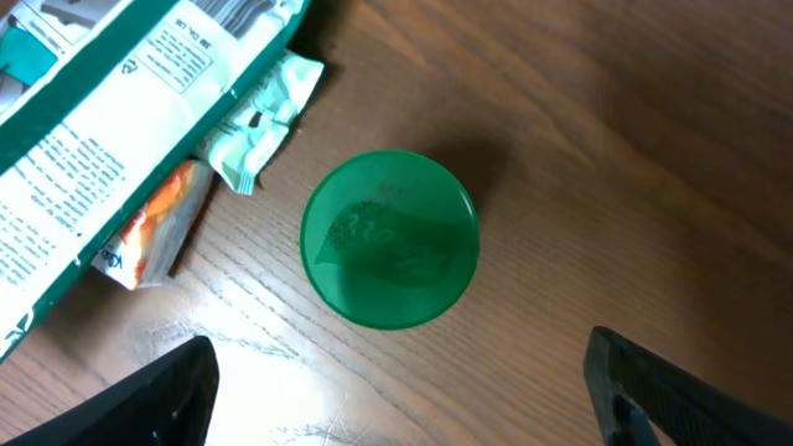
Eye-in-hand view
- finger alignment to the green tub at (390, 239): left 0.1 centimeters and up 1.0 centimeters
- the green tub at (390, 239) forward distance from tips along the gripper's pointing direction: 4.8 centimeters
